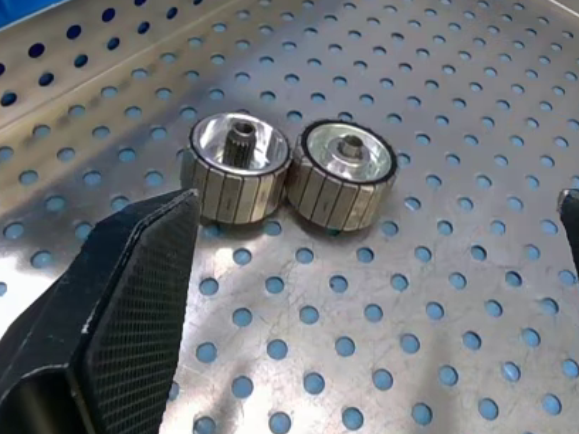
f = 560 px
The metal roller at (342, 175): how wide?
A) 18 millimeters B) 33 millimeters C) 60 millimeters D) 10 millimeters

B

